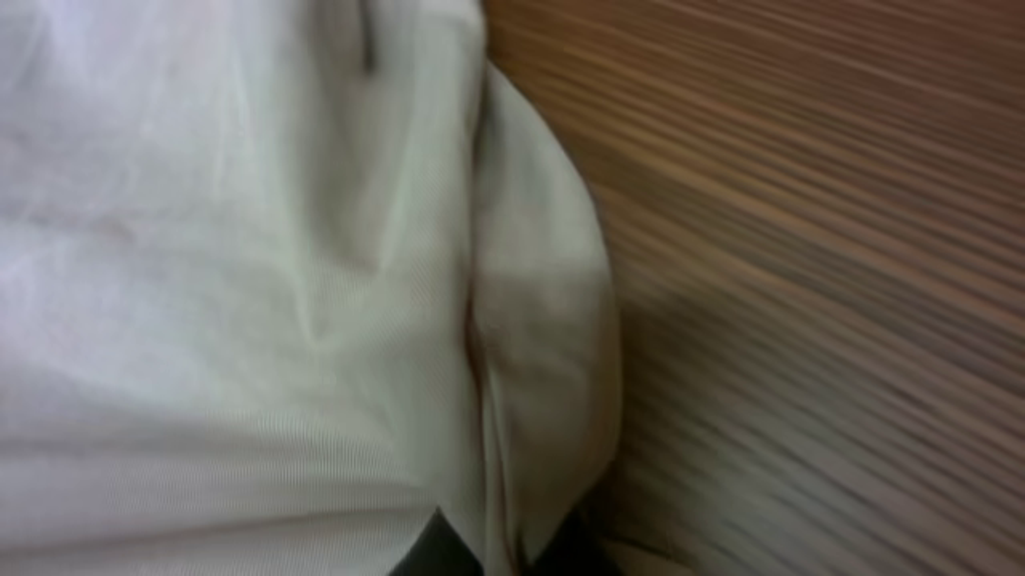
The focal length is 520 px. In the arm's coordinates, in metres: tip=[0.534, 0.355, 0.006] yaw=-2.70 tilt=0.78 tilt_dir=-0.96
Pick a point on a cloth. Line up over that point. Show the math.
Cloth: pixel (311, 351)
Going straight down, the gripper lands at: (514, 475)
Error right in the picture ≈ -0.043 m
Error up in the picture ≈ 0.025 m
Picture right, in the arm's axes = (cos(yaw), sin(yaw)) = (cos(-2.70), sin(-2.70)) = (-0.904, -0.427)
Picture up, in the arm's axes = (-sin(yaw), cos(yaw)) = (0.427, -0.904)
Move = error right × picture right + error up × picture up = -0.043 × (-0.904, -0.427) + 0.025 × (0.427, -0.904) = (0.050, -0.004) m
Goal = tip + move = (0.534, 0.355) + (0.050, -0.004) = (0.584, 0.351) m
Distance to move = √(0.050² + (-0.004)²) = 0.050 m
Lined up before moving (within 0.02 m)? 0.050 ≥ 0.02, so no
